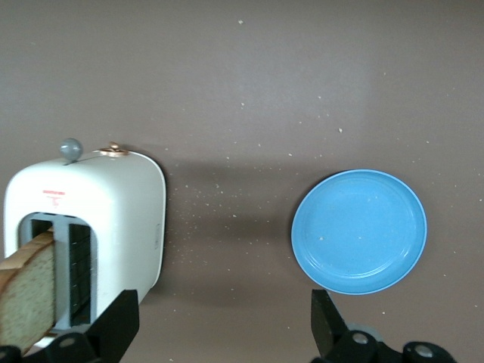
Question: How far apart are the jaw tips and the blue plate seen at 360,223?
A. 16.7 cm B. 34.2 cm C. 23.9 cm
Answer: B

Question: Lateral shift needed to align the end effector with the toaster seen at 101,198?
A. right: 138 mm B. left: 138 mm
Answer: B

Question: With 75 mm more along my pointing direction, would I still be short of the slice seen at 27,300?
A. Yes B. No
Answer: A

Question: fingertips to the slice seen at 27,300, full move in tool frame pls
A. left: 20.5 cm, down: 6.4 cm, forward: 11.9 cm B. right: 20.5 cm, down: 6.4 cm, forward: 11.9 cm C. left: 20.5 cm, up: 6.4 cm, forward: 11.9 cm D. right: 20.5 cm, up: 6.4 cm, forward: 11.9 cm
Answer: A

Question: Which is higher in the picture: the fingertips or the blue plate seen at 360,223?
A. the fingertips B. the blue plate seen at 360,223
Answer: B

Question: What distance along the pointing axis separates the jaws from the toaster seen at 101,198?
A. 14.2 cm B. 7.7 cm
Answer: A

